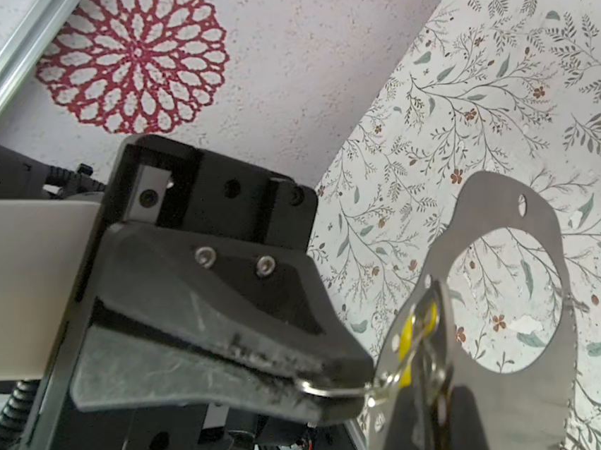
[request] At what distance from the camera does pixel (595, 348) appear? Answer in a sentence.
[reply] Seen from the camera, pixel (595, 348) lies at a depth of 0.335 metres.
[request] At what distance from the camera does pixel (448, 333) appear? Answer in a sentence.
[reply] Seen from the camera, pixel (448, 333) lies at a depth of 0.072 metres.
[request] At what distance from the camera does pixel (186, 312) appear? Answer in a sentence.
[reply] Seen from the camera, pixel (186, 312) lies at a depth of 0.142 metres.
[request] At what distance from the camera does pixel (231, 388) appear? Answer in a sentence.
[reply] Seen from the camera, pixel (231, 388) lies at a depth of 0.131 metres.
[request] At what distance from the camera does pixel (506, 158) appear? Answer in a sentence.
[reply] Seen from the camera, pixel (506, 158) lies at a depth of 0.457 metres.
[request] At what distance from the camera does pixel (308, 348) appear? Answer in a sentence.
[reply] Seen from the camera, pixel (308, 348) lies at a depth of 0.125 metres.
